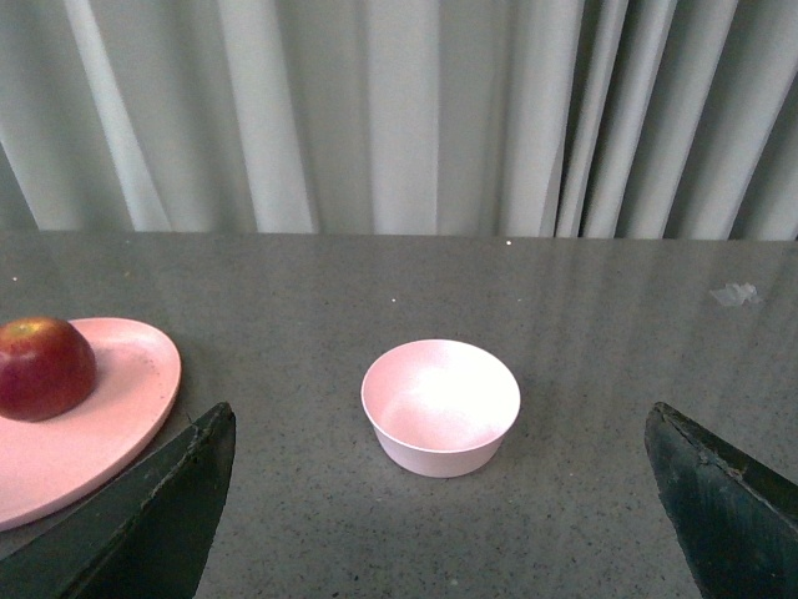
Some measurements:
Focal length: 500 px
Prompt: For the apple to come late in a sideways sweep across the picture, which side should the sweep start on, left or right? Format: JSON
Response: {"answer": "right"}

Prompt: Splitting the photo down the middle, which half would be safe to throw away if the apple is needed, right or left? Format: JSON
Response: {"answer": "right"}

